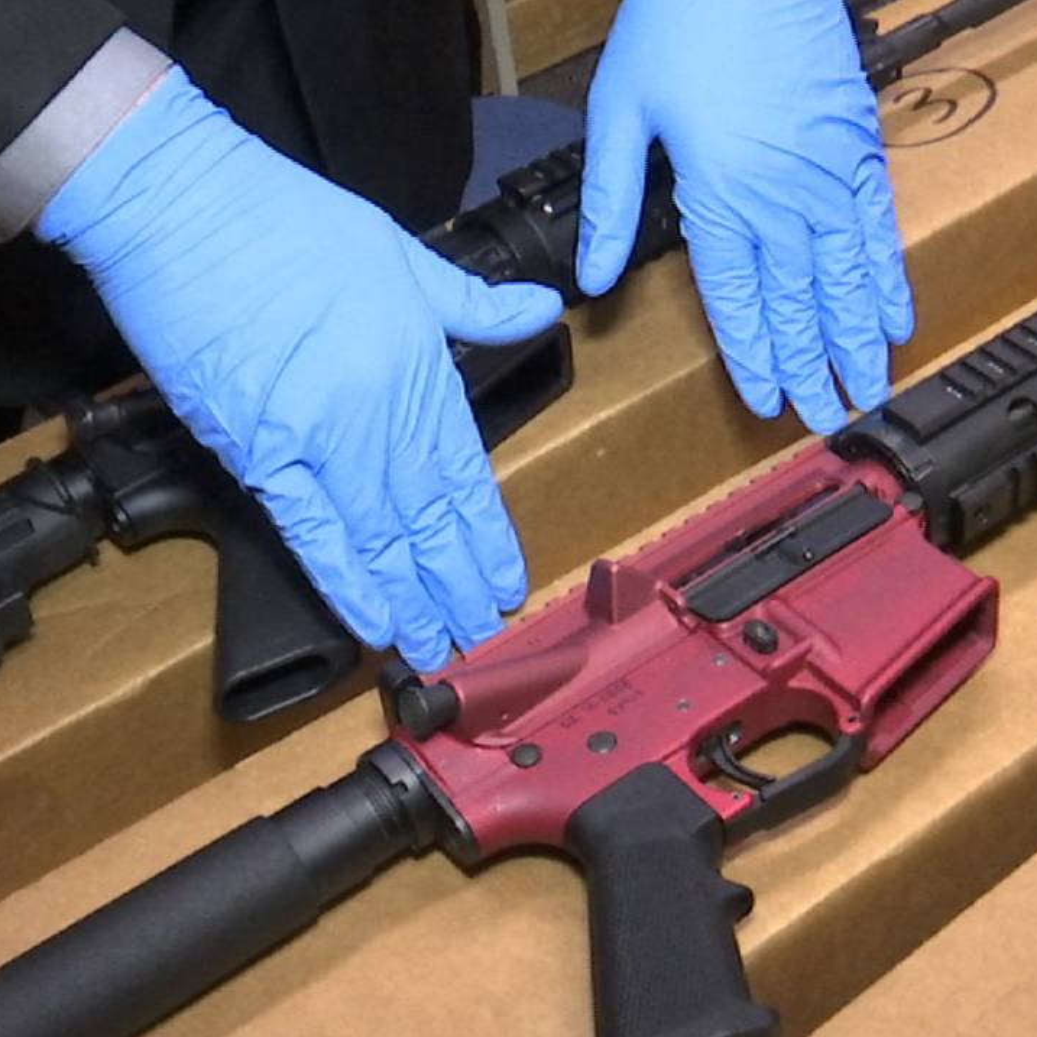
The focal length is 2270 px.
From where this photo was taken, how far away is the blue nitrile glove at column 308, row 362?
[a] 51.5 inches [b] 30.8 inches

[b] 30.8 inches

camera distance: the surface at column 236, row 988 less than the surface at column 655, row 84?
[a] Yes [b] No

[a] Yes

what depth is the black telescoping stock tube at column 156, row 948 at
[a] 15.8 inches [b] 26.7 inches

[b] 26.7 inches

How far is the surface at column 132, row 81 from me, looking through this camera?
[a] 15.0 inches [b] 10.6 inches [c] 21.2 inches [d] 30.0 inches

[d] 30.0 inches

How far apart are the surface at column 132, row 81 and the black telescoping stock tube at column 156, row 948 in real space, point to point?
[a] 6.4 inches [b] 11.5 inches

[b] 11.5 inches

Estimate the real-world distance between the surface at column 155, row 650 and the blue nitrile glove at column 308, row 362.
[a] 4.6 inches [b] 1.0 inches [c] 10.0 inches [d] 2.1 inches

[a] 4.6 inches

